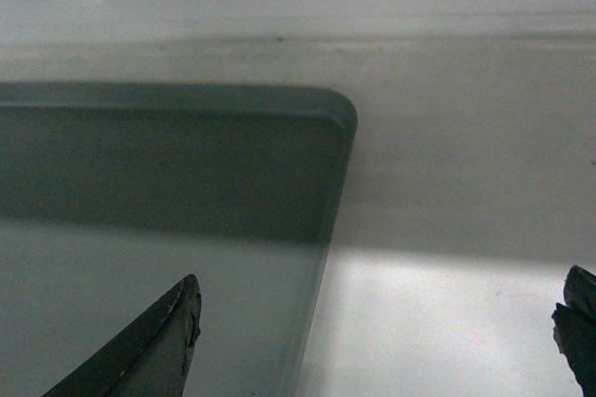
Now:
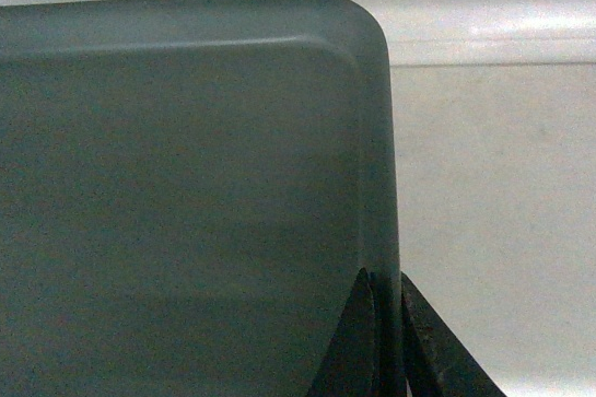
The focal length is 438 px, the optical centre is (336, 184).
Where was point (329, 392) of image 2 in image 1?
on the gripper
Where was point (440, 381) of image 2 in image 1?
on the gripper
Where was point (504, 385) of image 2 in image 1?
[469, 267]
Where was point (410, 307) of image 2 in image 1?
on the gripper
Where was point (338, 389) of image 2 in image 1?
on the gripper
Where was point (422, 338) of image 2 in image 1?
on the gripper
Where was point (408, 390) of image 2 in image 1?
on the gripper
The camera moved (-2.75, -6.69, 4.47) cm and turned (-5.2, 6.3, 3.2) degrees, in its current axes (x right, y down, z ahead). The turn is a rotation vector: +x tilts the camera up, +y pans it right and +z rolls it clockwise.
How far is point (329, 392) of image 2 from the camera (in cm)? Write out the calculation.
Match in image 1: it moves with the camera, so can't triangulate
Depth ~ 6.6 cm
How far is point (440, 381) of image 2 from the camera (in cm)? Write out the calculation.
Match in image 1: it moves with the camera, so can't triangulate
Depth ~ 6.8 cm
